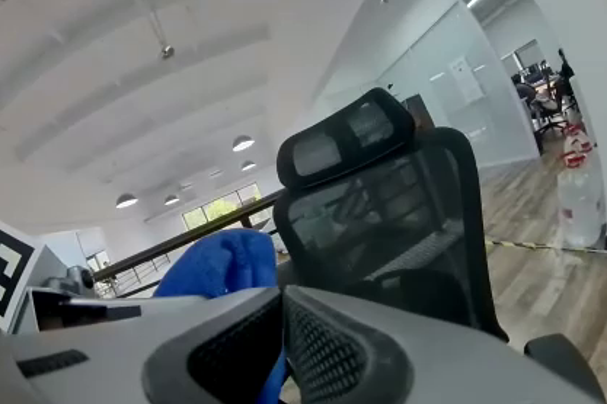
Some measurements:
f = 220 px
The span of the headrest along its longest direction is 0.341 metres.
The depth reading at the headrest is 0.489 metres.
